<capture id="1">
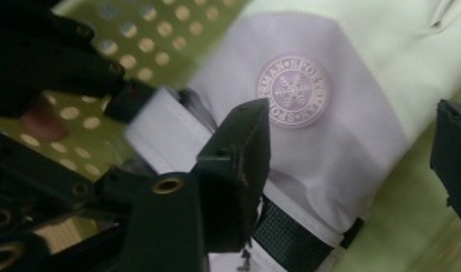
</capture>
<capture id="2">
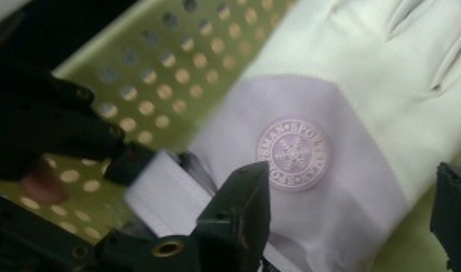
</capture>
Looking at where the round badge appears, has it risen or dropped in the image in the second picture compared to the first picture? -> Dropped.
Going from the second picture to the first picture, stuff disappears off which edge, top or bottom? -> Top.
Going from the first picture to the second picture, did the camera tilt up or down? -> Up.
